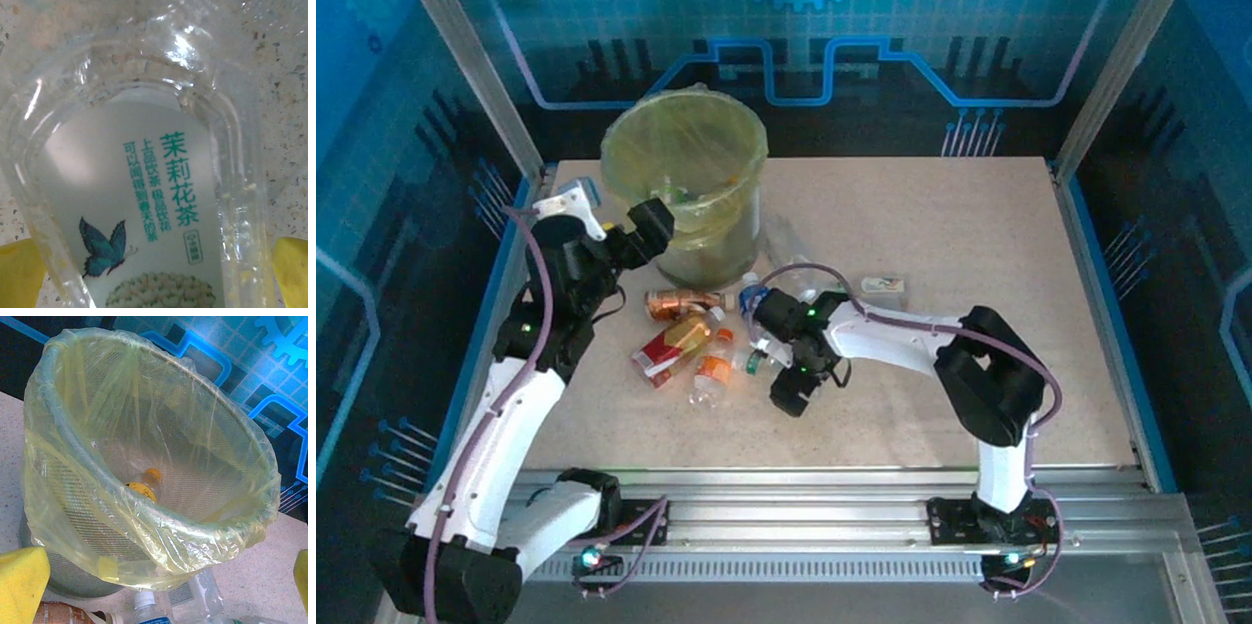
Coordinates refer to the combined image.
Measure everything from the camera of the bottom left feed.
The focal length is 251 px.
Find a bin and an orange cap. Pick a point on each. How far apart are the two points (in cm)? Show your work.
Bin: at (155, 444), depth ≈ 42.2 cm
Orange cap: at (154, 473), depth ≈ 44.3 cm
Gap in the image plane ≈ 4.9 cm
Depth gap = 44.3 − 42.2 = 2.1 cm
Straight-line distance = √(gap in the image plane² + depth gap²) = √(4.9² + 2.1²) = 5.3 cm
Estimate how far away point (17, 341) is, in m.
0.444
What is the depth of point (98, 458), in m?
0.160
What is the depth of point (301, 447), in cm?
63.4
